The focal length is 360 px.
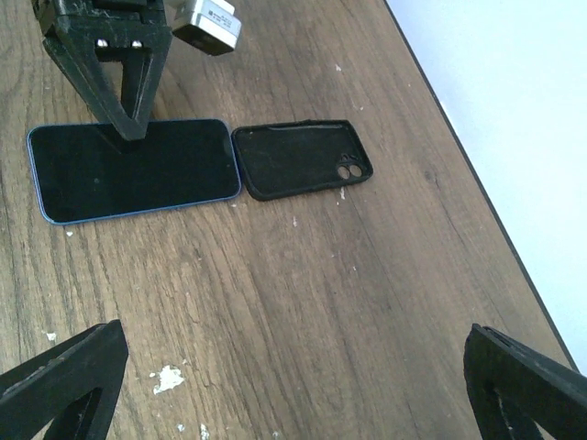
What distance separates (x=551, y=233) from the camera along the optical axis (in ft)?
1.519

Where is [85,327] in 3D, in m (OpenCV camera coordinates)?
(-0.135, 0.071, 0.232)

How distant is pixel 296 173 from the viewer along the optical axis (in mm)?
353

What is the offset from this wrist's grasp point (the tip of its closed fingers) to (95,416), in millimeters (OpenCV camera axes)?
(-47, 11, -14)

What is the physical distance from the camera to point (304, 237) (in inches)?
13.18

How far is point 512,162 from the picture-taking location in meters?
0.489

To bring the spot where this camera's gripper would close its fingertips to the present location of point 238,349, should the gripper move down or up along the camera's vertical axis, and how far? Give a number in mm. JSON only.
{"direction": "down", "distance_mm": 64}

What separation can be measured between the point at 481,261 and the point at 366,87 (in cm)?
26.4

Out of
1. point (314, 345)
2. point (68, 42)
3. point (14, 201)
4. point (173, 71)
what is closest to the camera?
point (68, 42)

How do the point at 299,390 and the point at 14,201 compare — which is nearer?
the point at 14,201

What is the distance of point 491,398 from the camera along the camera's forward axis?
3.23 inches

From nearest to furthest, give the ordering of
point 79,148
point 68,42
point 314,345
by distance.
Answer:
point 68,42
point 79,148
point 314,345

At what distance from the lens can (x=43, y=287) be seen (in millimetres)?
230

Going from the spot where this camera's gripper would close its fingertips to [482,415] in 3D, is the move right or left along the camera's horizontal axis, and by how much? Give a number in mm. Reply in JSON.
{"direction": "right", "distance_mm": 44}

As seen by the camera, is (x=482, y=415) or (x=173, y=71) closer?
(x=482, y=415)

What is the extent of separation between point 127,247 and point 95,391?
0.196m

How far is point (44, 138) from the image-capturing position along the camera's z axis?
0.255m

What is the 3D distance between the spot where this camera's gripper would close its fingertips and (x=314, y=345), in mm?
215

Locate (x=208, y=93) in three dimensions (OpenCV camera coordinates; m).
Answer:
(-0.082, -0.125, 0.350)

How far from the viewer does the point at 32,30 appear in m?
0.295

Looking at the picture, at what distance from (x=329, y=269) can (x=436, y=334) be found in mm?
133

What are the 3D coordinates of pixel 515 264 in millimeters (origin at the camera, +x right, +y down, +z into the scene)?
(291, 58, 462)

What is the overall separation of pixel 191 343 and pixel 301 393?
0.095 m

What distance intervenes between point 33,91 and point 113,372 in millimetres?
281

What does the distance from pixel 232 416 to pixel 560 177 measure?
0.467 m

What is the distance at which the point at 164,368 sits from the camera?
0.797 ft

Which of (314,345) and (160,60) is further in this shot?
(314,345)
